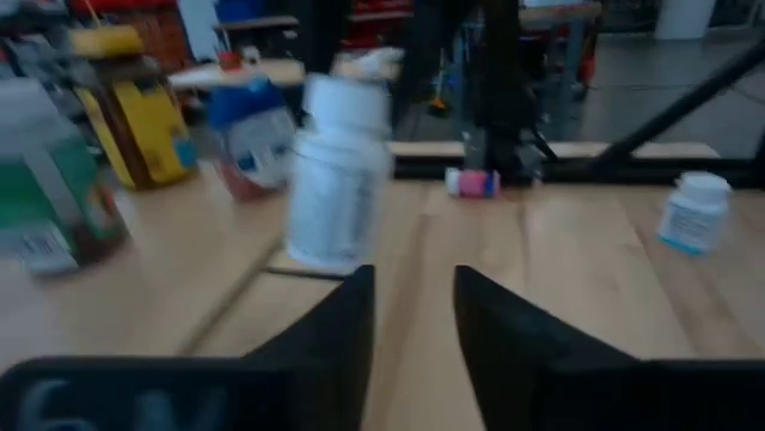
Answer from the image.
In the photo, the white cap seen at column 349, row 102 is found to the left of the gripper.
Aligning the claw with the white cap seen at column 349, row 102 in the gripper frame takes 2.7 cm to the left and 4.5 cm up.
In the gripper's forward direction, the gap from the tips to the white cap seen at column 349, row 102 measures 8.7 cm.
